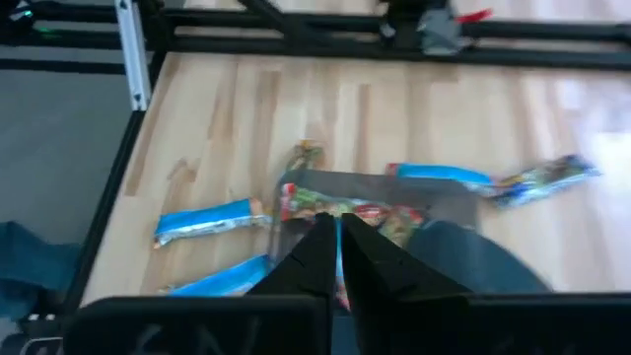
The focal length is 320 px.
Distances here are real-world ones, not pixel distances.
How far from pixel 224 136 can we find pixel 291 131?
9.1cm

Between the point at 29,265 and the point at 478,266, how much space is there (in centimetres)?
113.3

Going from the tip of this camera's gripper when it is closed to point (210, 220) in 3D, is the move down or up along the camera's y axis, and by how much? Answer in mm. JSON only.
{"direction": "down", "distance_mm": 33}

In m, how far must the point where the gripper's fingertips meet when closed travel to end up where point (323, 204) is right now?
0.245

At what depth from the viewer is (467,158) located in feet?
1.362

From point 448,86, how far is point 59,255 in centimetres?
117.8

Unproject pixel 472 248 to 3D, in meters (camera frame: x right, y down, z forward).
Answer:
(0.182, 0.084, 0.368)

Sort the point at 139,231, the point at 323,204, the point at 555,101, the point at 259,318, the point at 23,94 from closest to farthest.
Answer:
the point at 259,318 → the point at 323,204 → the point at 139,231 → the point at 555,101 → the point at 23,94

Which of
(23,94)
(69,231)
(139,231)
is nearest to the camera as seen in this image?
(139,231)

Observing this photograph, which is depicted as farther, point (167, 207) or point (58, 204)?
point (58, 204)

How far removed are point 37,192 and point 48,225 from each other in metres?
0.166

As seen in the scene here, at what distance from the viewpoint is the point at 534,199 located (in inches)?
15.22

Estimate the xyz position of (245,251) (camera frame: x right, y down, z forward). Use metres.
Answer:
(-0.080, 0.089, 0.376)

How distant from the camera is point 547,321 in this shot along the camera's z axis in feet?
0.115

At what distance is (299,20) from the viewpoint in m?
0.445

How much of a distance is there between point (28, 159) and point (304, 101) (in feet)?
4.973

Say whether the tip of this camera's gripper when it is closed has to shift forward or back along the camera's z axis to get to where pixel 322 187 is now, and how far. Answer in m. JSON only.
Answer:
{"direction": "forward", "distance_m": 0.233}

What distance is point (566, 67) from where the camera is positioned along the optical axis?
1.517 feet

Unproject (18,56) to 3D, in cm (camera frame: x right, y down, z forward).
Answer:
(-148.5, -59.6, 160.5)

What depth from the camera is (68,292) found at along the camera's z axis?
1.190 ft

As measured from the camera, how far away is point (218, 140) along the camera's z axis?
1.431 feet

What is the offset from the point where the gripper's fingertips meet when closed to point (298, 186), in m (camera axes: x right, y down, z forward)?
(-0.027, -0.007, 0.228)

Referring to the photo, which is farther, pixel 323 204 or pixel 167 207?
pixel 167 207

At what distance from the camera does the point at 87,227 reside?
15.44 inches

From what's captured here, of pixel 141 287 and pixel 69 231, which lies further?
pixel 69 231

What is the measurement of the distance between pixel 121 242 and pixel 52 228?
1164mm

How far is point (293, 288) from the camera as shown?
60mm
